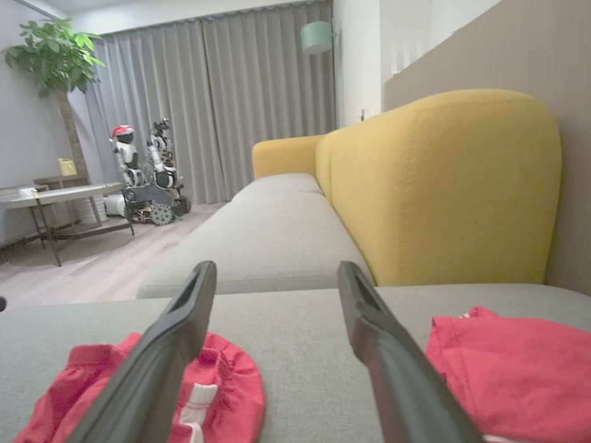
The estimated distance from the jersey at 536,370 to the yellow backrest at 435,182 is 37.7 centimetres.
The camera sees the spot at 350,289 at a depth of 9.3 centimetres.
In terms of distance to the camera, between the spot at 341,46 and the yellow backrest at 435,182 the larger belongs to the spot at 341,46.
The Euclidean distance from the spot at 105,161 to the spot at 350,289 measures 446.4 centimetres.
